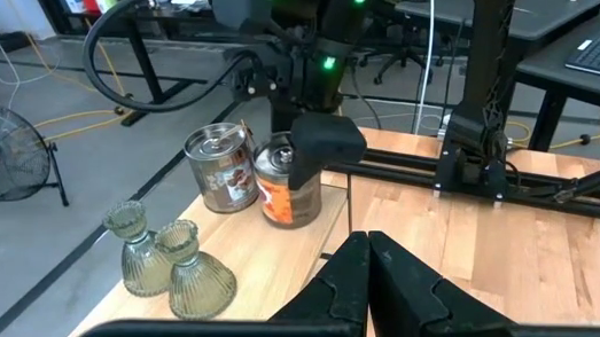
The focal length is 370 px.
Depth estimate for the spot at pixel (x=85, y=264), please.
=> ~1.79m
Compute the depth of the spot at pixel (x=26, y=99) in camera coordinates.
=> ~3.40m
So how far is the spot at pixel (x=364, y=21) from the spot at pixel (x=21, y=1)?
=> ~5.40m
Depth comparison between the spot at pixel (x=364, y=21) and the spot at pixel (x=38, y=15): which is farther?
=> The spot at pixel (x=38, y=15)
